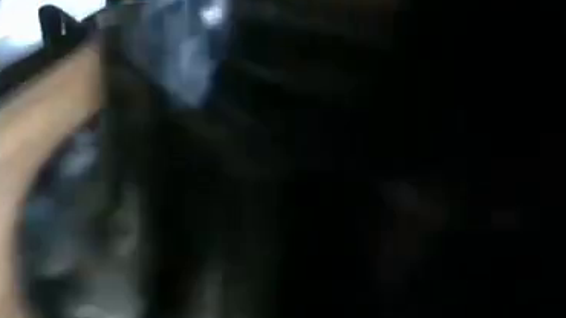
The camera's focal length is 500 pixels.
[INFO] point-to-point distance the surface at 8,188–the surface at 86,69: 212 millimeters
[INFO] closer: the surface at 8,188 or the surface at 16,63: the surface at 8,188
[INFO] the surface at 81,48 depth (from camera): 605 millimeters
[INFO] the surface at 86,69 range from camera: 556 millimeters
[INFO] the surface at 35,22 camera range: 626 millimeters
[INFO] the surface at 54,26 distance from the surface at 81,48: 56 millimeters
[INFO] camera range to the surface at 42,46: 600 millimeters
[INFO] estimated depth of the surface at 54,26: 630 millimeters
